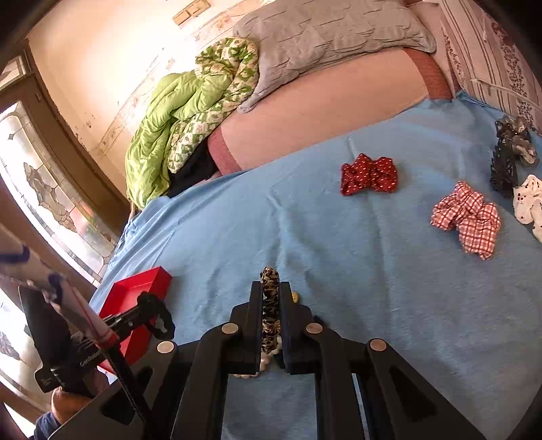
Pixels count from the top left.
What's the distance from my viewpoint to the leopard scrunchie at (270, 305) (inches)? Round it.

5 inches

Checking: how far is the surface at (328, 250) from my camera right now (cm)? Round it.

25 centimetres

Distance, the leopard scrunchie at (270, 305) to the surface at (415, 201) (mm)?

231 millimetres

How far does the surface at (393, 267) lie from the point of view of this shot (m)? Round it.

0.18 metres

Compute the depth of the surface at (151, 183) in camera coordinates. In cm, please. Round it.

72 centimetres

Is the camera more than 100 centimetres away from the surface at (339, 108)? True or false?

false

